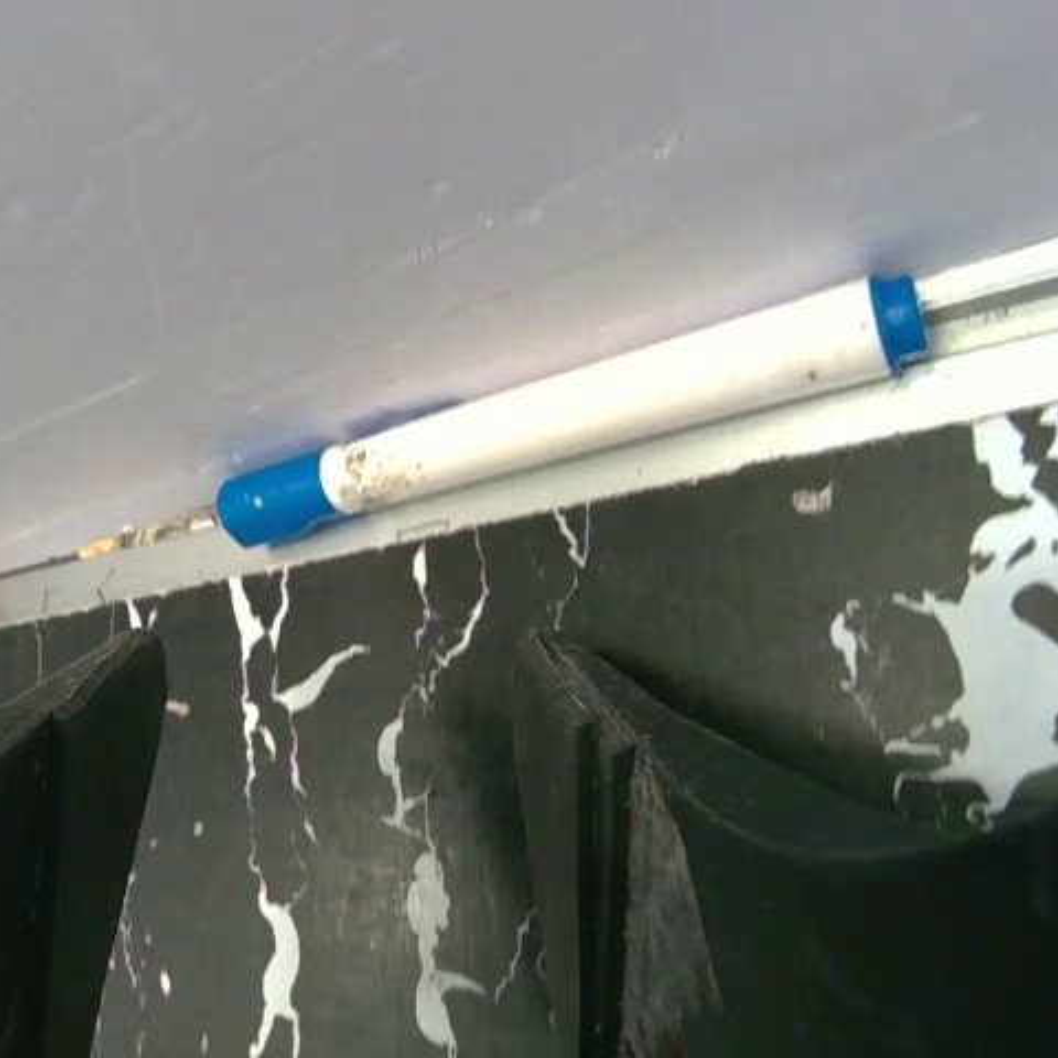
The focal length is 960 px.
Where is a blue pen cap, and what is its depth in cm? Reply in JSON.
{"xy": [891, 292], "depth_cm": 13.9}
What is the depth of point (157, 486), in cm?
22.5
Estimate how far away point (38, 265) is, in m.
0.149
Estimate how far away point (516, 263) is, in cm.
14.5
